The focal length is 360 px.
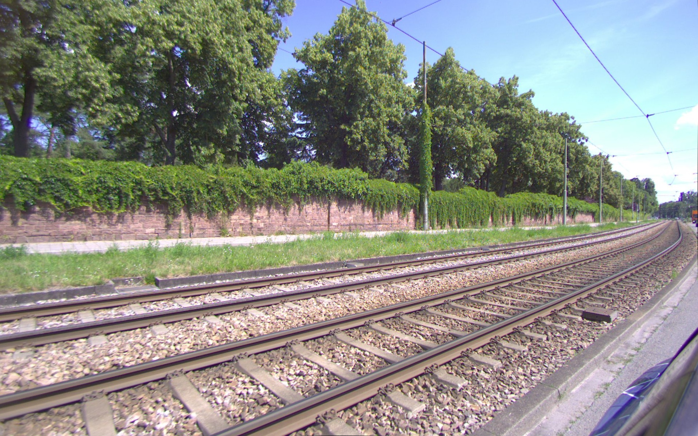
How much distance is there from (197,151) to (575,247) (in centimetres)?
1799

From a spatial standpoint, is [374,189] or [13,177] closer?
[13,177]

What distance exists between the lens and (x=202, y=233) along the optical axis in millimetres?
15255

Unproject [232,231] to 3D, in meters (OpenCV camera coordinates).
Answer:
(-4.98, 0.77, 16.14)

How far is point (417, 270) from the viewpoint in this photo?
371 inches

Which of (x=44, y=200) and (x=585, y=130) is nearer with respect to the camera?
(x=44, y=200)

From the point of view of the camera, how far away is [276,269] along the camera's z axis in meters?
8.46

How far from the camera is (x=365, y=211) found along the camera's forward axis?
21.5 metres

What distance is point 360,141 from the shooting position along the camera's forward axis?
963 inches

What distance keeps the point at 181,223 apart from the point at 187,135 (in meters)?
5.93

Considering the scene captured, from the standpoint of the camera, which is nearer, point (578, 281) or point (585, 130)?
point (578, 281)

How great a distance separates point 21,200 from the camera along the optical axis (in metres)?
11.4

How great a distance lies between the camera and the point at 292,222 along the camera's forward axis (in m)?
18.2

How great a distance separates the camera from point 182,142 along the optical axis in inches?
727

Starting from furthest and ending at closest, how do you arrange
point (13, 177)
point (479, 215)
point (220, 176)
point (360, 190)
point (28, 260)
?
point (479, 215) > point (360, 190) > point (220, 176) > point (13, 177) > point (28, 260)

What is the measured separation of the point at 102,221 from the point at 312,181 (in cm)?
915

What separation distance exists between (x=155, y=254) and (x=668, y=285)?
11.2 m

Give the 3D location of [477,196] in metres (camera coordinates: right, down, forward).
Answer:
(10.62, -1.34, 28.76)

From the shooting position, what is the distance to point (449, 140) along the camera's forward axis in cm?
3049

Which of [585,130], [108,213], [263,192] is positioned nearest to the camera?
[108,213]

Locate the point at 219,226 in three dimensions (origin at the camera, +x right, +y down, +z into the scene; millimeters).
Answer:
(-5461, 541, 15732)

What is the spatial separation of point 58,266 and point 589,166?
64.1 m

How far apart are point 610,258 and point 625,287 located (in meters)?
6.37
